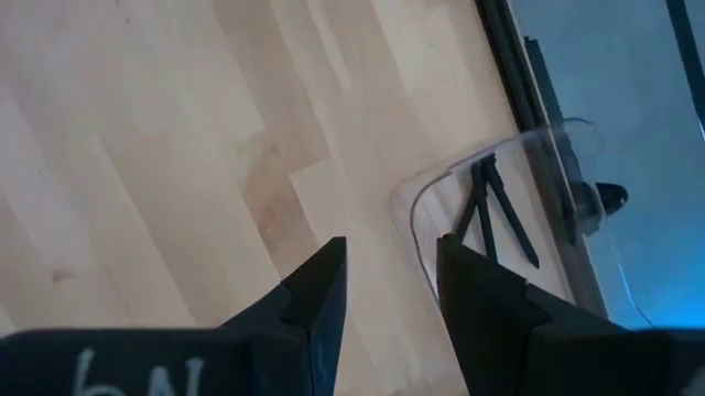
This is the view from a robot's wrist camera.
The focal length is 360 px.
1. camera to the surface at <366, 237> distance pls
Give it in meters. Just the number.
0.370
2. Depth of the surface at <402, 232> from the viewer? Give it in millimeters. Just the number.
376
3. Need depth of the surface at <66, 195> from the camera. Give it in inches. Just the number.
12.5
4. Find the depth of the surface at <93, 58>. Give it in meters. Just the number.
0.310
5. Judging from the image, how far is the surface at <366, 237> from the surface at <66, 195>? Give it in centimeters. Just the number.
28.0
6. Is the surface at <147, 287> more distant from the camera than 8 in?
yep
